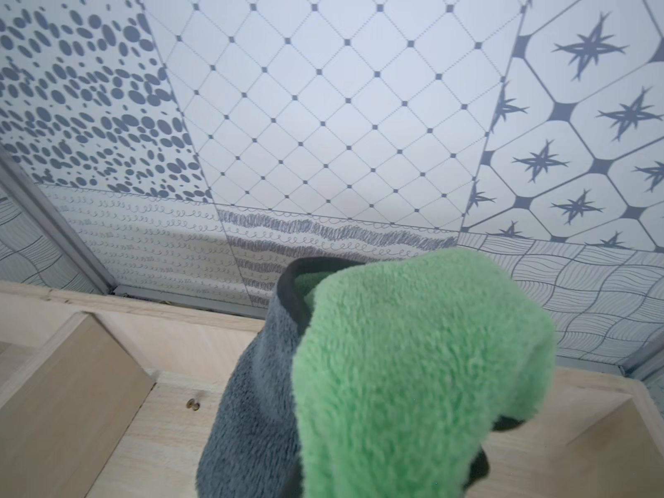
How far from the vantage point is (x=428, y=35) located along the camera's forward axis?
289mm

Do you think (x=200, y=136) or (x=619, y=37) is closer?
(x=619, y=37)

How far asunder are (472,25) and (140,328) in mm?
406

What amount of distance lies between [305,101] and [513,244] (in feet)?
1.188

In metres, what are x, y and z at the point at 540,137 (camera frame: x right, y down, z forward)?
(0.254, -0.127, 0.317)

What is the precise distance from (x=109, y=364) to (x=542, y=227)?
524mm

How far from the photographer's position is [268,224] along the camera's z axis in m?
0.513

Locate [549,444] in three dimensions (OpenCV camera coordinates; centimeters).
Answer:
(18.0, 15.0, 21.8)

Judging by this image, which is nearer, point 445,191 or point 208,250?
point 445,191

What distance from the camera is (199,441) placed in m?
0.265

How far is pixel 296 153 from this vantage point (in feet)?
1.357

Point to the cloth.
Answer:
[412,366]

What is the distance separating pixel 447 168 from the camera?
14.46 inches

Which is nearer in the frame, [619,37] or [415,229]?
[619,37]

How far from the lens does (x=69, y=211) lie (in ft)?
2.095

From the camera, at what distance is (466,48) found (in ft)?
0.940

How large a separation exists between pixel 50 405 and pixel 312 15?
1.296ft

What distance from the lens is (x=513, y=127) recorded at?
31.9cm
